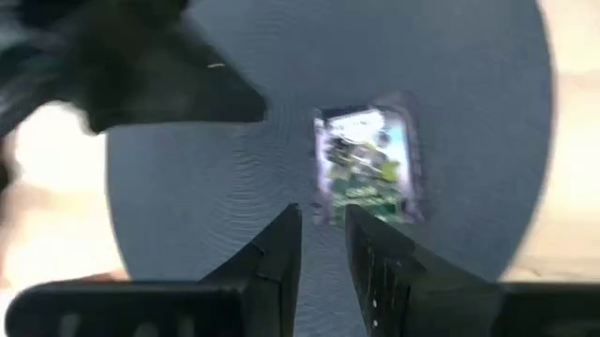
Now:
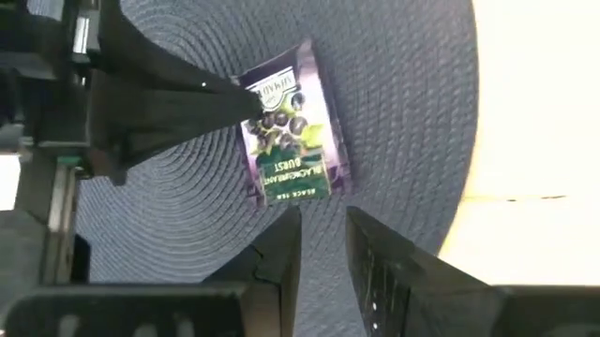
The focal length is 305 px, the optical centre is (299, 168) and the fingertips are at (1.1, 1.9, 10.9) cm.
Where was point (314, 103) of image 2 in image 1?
[398, 144]
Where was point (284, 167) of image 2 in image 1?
[358, 194]
